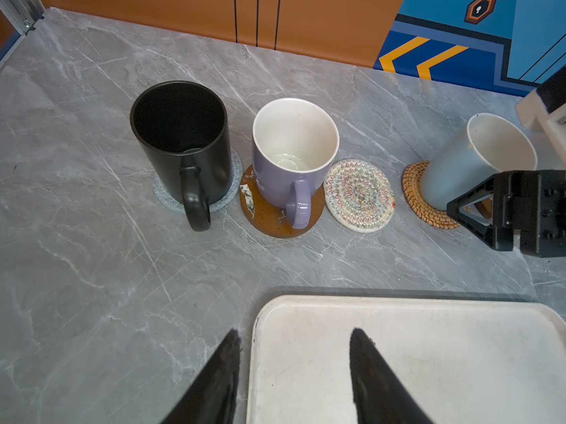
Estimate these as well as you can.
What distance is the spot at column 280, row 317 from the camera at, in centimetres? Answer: around 25.3 centimetres
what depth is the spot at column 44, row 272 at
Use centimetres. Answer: around 25.0 centimetres
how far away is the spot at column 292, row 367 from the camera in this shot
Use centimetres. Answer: around 23.7 centimetres
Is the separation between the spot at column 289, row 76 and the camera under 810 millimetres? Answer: yes
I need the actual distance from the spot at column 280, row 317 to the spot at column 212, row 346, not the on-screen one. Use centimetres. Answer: around 7.0 centimetres
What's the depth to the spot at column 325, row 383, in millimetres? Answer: around 235 millimetres
